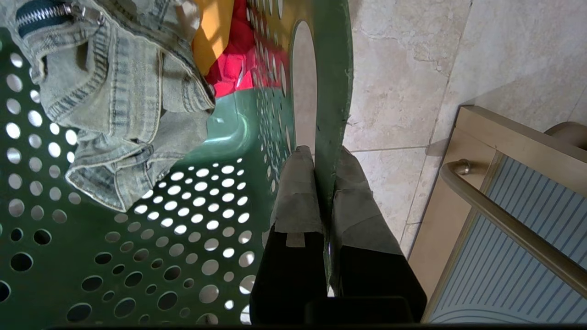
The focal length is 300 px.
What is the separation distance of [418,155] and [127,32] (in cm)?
55.3

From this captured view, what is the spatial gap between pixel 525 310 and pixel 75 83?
2.253 feet

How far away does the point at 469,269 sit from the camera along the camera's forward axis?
59.6 cm

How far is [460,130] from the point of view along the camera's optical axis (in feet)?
1.90

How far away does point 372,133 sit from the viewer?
0.56m

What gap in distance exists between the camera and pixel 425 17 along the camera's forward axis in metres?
0.47

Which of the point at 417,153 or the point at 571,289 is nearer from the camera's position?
the point at 571,289

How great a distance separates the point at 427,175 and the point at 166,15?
0.59m

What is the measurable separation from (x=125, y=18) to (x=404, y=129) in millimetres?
493

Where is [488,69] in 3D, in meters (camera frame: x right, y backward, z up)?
(0.363, -0.551, 0.186)

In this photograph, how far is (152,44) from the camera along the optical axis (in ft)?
0.79

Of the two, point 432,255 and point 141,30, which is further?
point 432,255

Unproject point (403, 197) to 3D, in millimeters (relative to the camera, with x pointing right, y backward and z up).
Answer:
(242, -666, -69)

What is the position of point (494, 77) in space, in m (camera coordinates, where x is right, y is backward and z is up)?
(0.385, -0.565, 0.175)

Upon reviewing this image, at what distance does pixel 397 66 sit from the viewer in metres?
0.50

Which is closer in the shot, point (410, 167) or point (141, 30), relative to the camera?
point (141, 30)

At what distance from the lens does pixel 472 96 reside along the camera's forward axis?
574mm

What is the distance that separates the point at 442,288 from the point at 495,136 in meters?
0.38

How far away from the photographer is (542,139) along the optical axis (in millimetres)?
431

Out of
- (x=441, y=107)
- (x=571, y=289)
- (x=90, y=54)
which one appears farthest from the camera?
(x=441, y=107)

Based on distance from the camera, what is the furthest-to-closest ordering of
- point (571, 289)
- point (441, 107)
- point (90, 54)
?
point (441, 107)
point (571, 289)
point (90, 54)

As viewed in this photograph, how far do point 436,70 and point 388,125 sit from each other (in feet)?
0.42

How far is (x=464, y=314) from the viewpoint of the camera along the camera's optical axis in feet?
2.04
